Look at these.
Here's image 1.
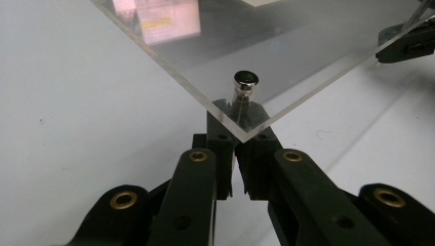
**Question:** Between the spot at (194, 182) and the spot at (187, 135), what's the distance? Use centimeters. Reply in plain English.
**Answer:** The Euclidean distance from the spot at (194, 182) to the spot at (187, 135) measures 8.6 centimetres.

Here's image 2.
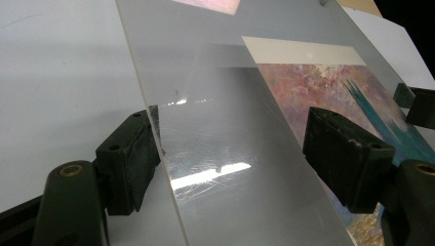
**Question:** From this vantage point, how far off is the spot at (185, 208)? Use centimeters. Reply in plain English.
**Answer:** The spot at (185, 208) appears at a camera distance of 10.6 centimetres.

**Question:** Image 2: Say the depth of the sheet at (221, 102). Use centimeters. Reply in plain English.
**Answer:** The estimated depth of the sheet at (221, 102) from the camera is 14.5 centimetres.

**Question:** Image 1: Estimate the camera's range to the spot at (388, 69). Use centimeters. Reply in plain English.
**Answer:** The spot at (388, 69) is at a depth of 25.4 centimetres.

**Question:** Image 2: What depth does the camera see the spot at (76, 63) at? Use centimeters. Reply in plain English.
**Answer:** The depth of the spot at (76, 63) is 11.1 centimetres.

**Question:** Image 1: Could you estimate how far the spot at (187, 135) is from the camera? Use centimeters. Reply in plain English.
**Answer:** The range from the camera to the spot at (187, 135) is 14.8 centimetres.

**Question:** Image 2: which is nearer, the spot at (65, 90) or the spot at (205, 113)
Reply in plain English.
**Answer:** Of the two, the spot at (65, 90) and the spot at (205, 113), the one nearest the camera is the spot at (65, 90).

